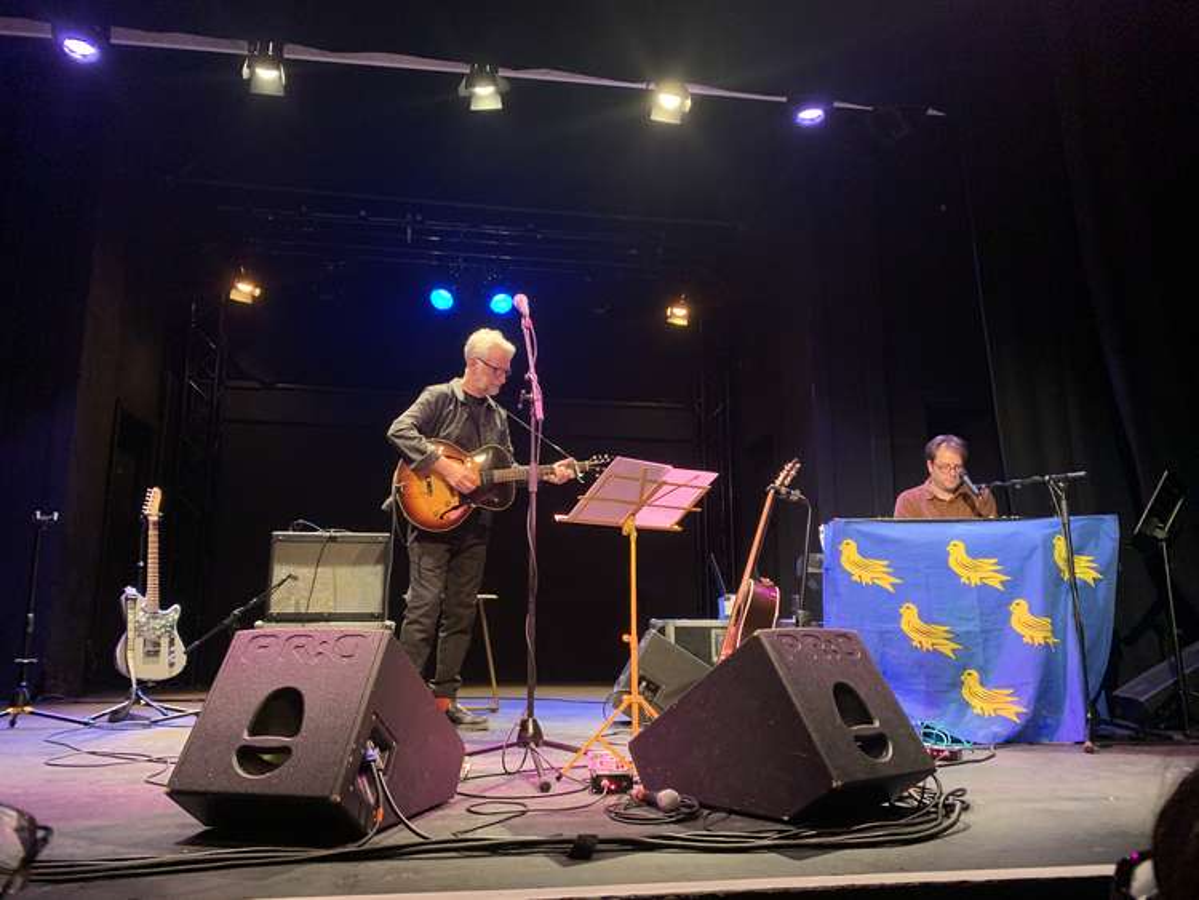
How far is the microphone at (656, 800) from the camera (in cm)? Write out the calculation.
Edges: (630, 795), (682, 801)
Physical size parallel to the image plane ≈ 15.5 cm
Apparent size = √((682 - 630)² + (801 - 795)²) = 52 px
Focal length ≈ 850 px
Depth = focal length × physical size / apparent size = 850 × 15.5 / 52 = 253.4 cm
